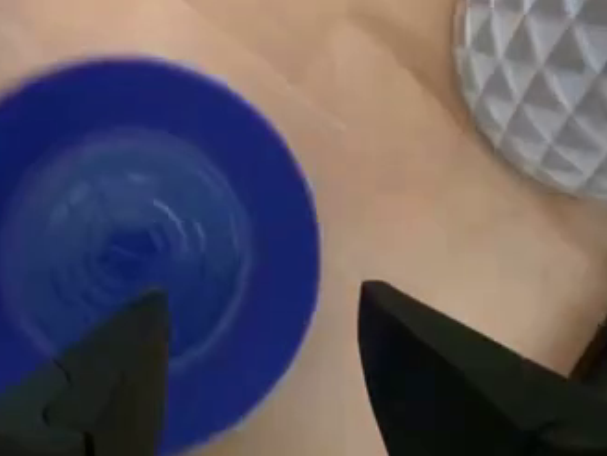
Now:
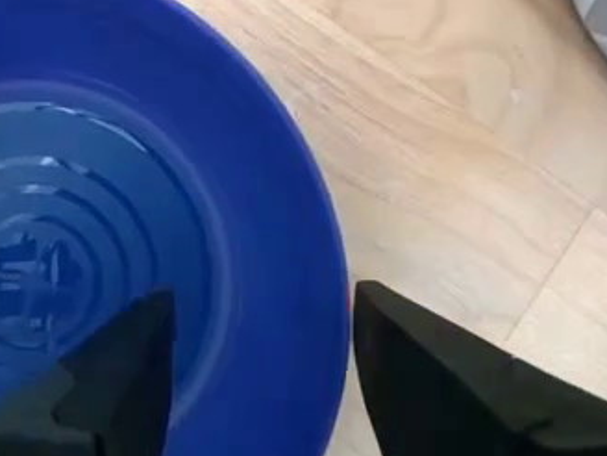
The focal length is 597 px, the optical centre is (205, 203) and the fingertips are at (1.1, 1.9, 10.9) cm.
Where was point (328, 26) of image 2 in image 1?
[317, 109]
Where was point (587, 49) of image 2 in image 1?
[476, 134]
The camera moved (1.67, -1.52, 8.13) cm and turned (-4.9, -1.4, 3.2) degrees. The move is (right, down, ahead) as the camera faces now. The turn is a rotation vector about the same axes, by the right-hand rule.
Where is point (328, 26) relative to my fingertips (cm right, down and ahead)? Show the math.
In image 1: (317, 109)
Lens distortion: small
Corrected for the turn = (317, 109) rotated by (4.9, 1.4, -3.2) degrees = (327, 49)
Disparity in y = 49 - 26 = 23 px
Pixels from centre = 49 - 203 = -154 px
Depth = (focal length * move down - pixels from centre * move ahead) / disparity = (597 * (-1.52) - (-154) * 8.13) / 23 = (-907.44 - (-1252.02)) / 23 = 344.58 / 23 = 15.0 cm
Right of the camera = (x - centre x) * depth / focal length = (328 - 205) * 15.0 / 597 = 3.1 cm
Down from the camera = (y - centre y) * depth / focal length = (26 - 203) * 15.0 / 597 = -4.4 cm
Offset = (right, down, depth) - fingertips = (3.1, -4.4, 15.0) - (1.1, 1.9, 10.9) = (2.0, -6.3, 4.1) cm
Between the fingers? no
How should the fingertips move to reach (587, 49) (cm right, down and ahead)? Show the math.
In image 1: (476, 134)
Lens distortion: small
Corrected for the turn = (476, 134) rotated by (4.9, 1.4, -3.2) degrees = (492, 65)
Disparity in x = 492 - 587 = -95 px
Pixels from centre = 492 - 205 = 287 px
Depth = (focal length * move right - pixels from centre * move ahead) / disparity = (597 * 1.67 - 287 * 8.13) / (-95) = (996.99 - 2333.31) / (-95) = -1336.32 / (-95) = 14.1 cm
Right of the camera: about 9.2 cm
Down from the camera: about -3.7 cm
Offset = (right, down, depth) - fingertips = (9.2, -3.7, 14.1) - (1.1, 1.9, 10.9) = (8.1, -5.6, 3.2) cm
Between the fingers? no
